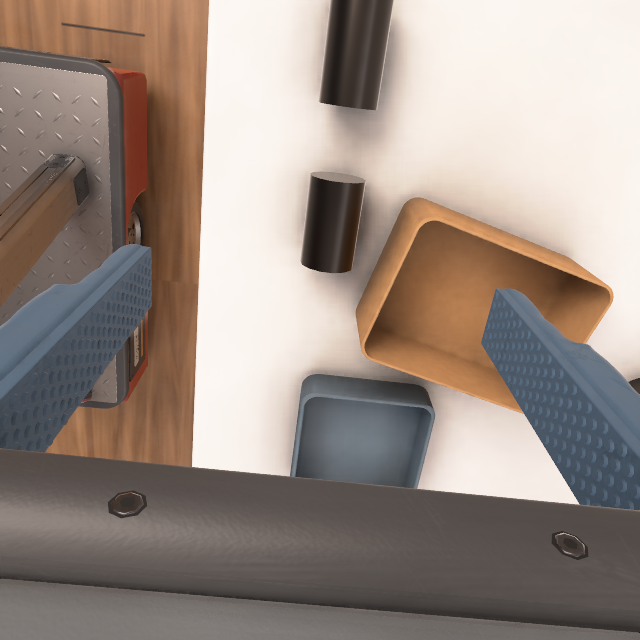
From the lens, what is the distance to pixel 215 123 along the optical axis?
0.314 meters

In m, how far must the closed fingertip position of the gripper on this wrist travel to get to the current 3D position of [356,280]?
0.148

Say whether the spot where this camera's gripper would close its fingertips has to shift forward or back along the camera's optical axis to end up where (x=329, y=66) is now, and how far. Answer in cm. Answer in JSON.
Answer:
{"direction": "forward", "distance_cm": 6.9}

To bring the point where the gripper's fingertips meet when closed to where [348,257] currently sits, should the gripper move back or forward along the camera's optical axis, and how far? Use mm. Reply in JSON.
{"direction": "forward", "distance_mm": 110}

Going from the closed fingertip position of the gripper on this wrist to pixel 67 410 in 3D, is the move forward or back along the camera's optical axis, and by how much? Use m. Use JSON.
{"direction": "back", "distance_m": 0.070}

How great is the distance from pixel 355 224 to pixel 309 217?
0.087 feet

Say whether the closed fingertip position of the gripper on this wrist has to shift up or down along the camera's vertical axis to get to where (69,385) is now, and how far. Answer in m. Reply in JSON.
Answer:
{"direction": "down", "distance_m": 0.025}

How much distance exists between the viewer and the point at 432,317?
36.2cm

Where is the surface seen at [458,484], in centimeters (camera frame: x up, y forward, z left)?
(-12.8, 42.2, -10.7)

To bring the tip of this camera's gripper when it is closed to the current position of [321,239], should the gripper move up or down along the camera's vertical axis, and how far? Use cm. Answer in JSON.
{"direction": "up", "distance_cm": 3.7}

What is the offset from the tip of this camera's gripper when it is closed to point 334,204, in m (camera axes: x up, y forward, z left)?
(0.055, 0.092, -0.007)

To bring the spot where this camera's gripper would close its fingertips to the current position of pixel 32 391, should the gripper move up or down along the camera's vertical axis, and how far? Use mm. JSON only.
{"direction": "down", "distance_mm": 24}

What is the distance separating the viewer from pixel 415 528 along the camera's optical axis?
0.072 meters

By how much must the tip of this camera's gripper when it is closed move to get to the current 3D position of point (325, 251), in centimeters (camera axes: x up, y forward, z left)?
(3.0, 10.3, -0.2)

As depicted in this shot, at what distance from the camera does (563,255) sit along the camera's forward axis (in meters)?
0.340

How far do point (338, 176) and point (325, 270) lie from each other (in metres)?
0.054

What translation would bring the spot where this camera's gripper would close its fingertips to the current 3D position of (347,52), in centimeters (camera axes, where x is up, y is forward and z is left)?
(12.4, 6.2, -1.3)

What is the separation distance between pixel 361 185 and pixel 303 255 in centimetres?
5.2

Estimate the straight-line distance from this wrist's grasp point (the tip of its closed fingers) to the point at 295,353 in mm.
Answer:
171

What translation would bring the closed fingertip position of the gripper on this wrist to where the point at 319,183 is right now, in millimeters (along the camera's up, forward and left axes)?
(66, 91, 1)
